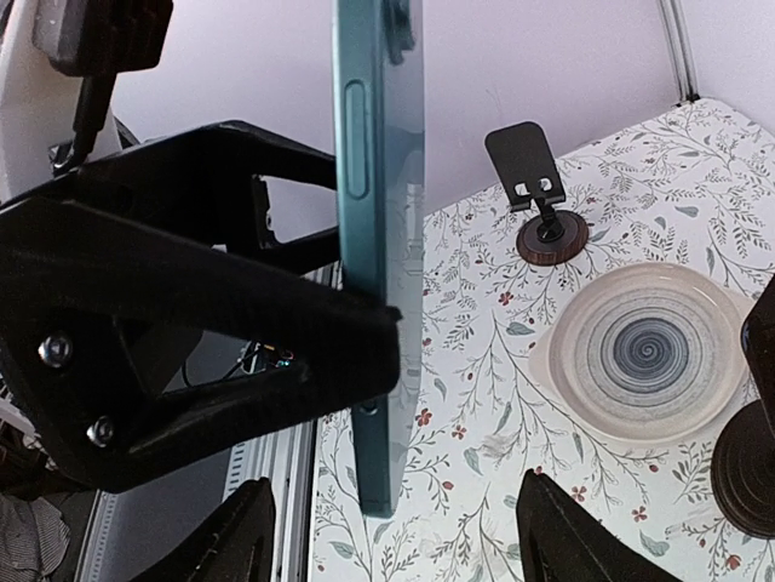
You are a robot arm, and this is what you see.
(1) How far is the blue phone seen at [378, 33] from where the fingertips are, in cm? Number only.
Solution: 9.9
